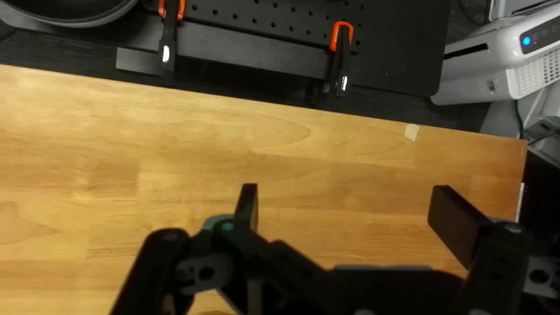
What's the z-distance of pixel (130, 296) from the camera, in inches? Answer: 3.2 in
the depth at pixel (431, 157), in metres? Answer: 0.524 m
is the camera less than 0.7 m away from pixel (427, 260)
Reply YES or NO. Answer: YES
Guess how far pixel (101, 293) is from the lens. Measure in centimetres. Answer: 40.7 cm
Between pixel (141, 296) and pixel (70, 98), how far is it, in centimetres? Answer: 38.1 cm
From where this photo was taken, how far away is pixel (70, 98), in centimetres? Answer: 38.1 cm
